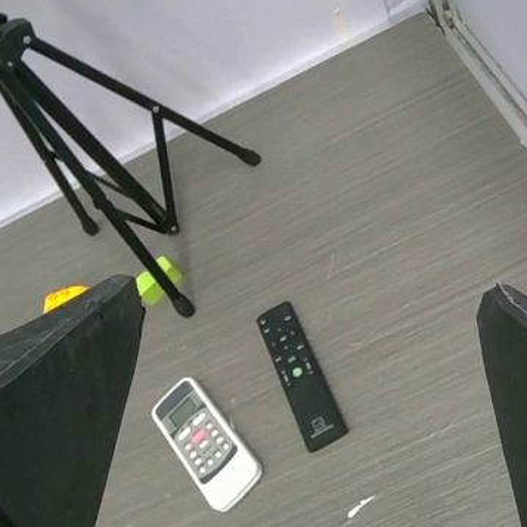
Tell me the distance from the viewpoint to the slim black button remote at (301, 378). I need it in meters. Roughly 0.594 m.
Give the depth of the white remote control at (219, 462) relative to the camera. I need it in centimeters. 58.3 cm from the camera.
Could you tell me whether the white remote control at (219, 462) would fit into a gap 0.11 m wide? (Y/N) Y.
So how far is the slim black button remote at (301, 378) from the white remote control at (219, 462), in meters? 0.107 m or so.
